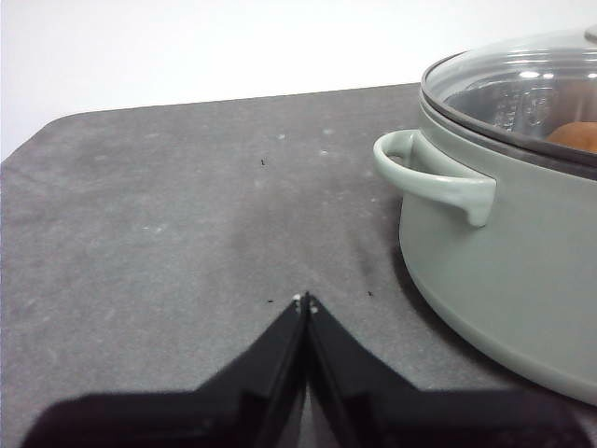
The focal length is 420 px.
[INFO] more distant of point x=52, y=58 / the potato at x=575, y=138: Point x=52, y=58
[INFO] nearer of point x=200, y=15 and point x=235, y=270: Point x=235, y=270
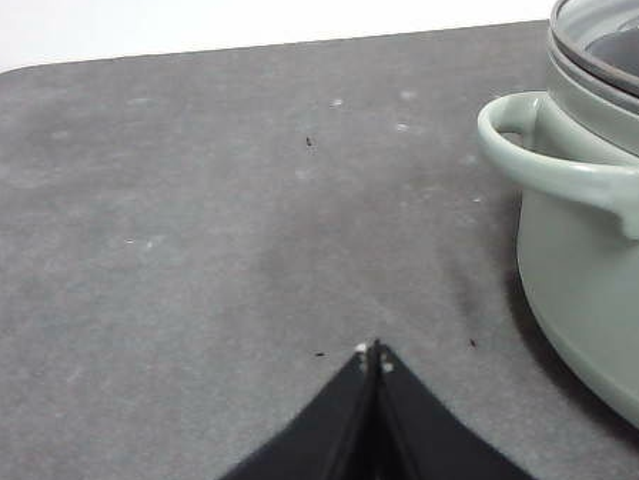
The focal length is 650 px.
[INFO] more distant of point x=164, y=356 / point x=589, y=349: Point x=164, y=356
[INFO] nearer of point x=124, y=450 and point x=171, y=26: Point x=124, y=450
